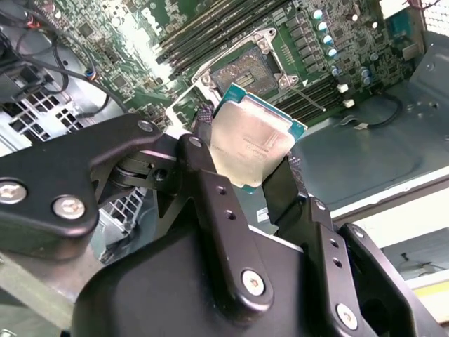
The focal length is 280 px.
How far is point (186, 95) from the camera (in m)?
0.321
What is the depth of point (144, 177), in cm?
10.4
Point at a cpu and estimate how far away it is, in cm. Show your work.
Pixel: (252, 137)
Edges: (212, 120), (280, 161)
Size in pixels = sqrt((280 - 212)^2 + (161 - 120)^2) = 79 px
Actual size: about 4.2 cm
Depth = focal length * actual size / size in pixels = 280 * 4.2 / 79 = 14.9 cm
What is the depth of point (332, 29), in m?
0.276
